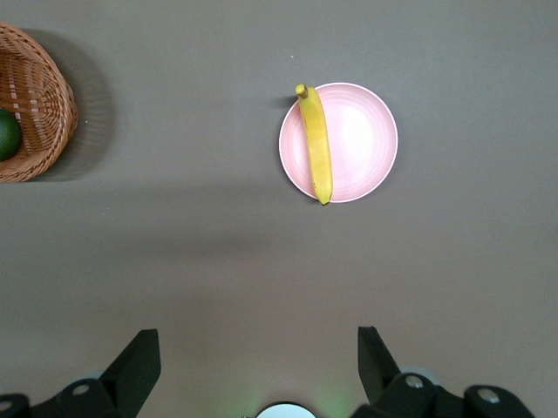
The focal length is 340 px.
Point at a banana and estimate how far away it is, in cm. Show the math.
Pixel: (312, 113)
Opposite edges: (307, 86), (328, 202)
Apparent span = sqrt((328 - 307)^2 + (202 - 86)^2) = 118 px
Physical span ≈ 18.5 cm
Distance = focal length * physical span / apparent span = 340 * 18.5 / 118 = 53.3 cm
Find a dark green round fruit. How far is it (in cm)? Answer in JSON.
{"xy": [10, 131], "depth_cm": 54.3}
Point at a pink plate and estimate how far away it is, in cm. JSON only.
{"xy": [359, 119], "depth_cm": 56.8}
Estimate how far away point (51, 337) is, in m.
0.680
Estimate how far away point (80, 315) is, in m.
0.668
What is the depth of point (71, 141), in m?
0.595
